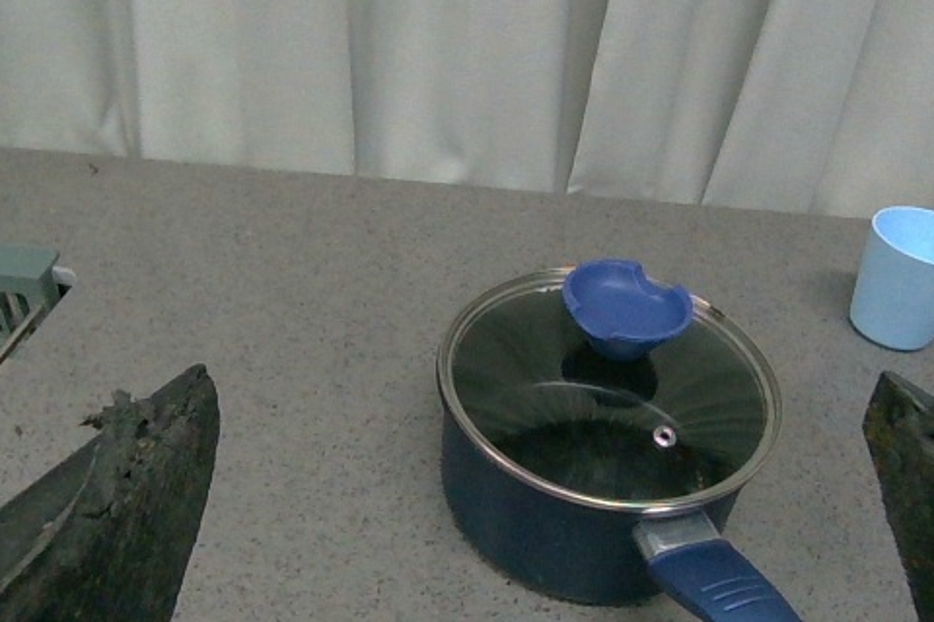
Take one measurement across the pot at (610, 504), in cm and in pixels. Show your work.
True size: about 13.8 cm
Edges: (471, 544), (751, 475)
Apparent size = sqrt((751 - 471)^2 + (544 - 475)^2) = 288 px
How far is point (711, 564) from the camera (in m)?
0.298
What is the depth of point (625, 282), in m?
0.379
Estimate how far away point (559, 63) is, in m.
0.644
